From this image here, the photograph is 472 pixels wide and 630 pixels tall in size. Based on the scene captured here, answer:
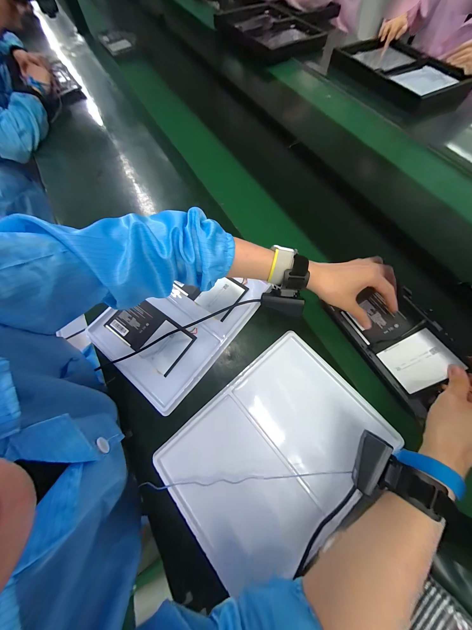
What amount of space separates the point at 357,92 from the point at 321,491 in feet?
3.952

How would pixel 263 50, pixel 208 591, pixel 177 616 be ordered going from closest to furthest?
1. pixel 177 616
2. pixel 208 591
3. pixel 263 50

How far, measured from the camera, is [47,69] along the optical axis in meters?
0.729

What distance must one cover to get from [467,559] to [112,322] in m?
0.617

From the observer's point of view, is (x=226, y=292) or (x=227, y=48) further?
(x=227, y=48)

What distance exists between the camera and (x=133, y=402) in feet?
1.214

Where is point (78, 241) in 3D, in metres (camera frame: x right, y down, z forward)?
(-0.163, -0.076, 0.210)

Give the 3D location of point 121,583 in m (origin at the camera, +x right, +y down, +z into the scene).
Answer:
(-0.116, 0.273, 0.206)

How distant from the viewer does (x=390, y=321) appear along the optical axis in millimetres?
345

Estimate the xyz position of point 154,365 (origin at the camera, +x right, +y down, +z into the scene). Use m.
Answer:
(-0.155, 0.095, 0.382)

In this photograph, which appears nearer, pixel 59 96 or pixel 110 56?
pixel 59 96

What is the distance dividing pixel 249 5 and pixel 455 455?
6.061ft

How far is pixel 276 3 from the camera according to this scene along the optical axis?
99.9cm

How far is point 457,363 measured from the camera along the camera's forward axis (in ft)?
0.970

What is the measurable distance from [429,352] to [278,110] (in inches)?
49.72

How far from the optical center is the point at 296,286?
289 mm

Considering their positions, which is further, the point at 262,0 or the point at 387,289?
the point at 262,0

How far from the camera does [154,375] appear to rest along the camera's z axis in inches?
14.84

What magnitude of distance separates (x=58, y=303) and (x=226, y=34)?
4.765 ft

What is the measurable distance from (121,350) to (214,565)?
35.2cm

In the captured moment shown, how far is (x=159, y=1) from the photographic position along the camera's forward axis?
131.7 cm

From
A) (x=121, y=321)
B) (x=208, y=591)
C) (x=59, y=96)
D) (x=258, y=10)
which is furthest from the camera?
(x=258, y=10)

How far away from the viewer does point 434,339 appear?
1.028 ft
